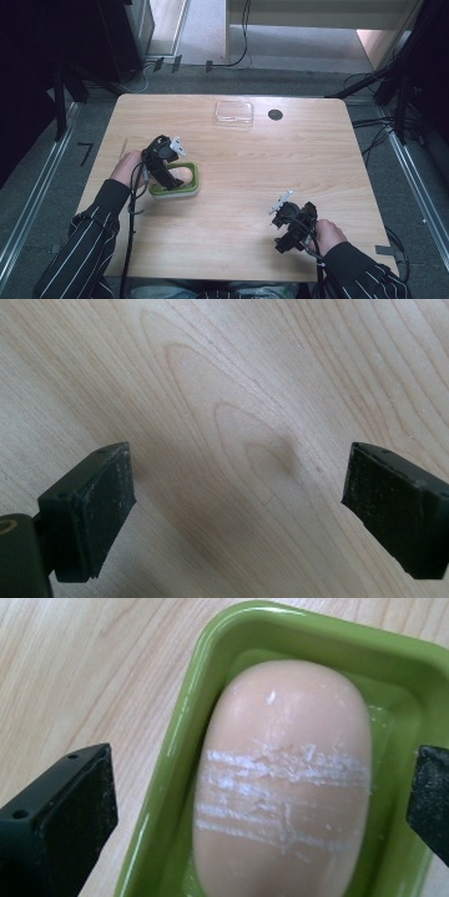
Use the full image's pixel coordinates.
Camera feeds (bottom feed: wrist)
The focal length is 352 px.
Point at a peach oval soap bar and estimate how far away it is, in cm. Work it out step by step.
Position in the image: (283, 794)
Edges: (195, 781), (367, 806)
Size in pixels = sqrt((367 - 195)^2 + (806 - 781)^2) = 174 px
Actual size: about 5.8 cm
Distance = focal length * actual size / size in pixels = 352 * 5.8 / 174 = 11.7 cm
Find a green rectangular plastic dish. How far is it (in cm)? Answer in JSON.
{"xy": [441, 700], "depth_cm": 11.8}
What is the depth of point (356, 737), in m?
0.117
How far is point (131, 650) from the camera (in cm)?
16.2
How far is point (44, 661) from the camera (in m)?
0.169
